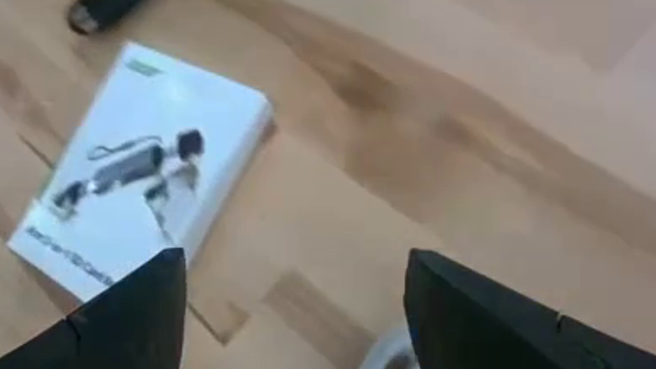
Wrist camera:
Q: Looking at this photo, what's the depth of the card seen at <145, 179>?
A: approx. 0.240 m
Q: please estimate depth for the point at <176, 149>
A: approx. 0.241 m
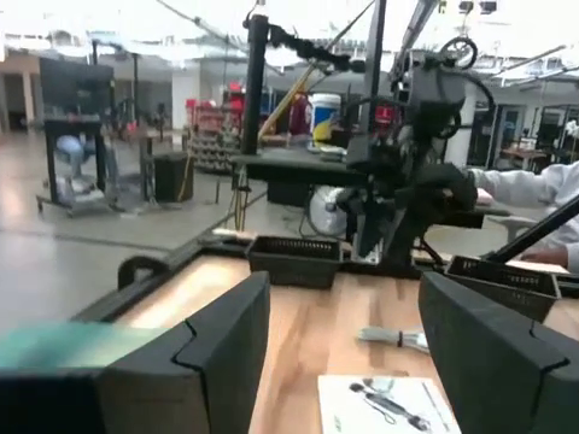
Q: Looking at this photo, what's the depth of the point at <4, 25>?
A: approx. 4.499 m
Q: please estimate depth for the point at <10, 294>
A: approx. 2.298 m
